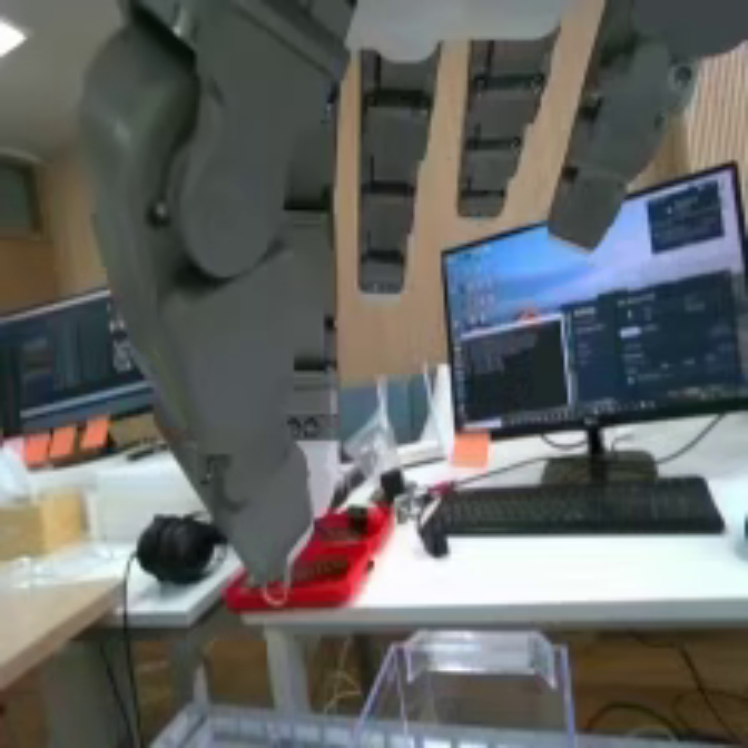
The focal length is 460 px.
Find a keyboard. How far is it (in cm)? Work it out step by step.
Location: (666, 505)
Edge pixels: (421, 525), (714, 501)
Size in the image = √((714 − 421)² + (525 − 501)²) = 294 px
Real size ≈ 42.9 cm
Depth = focal length × real size ÷ size in the image = 460 × 42.9 ÷ 294 = 67.1 cm
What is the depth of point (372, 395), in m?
2.551
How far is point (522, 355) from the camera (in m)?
0.926
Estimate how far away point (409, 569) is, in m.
0.697
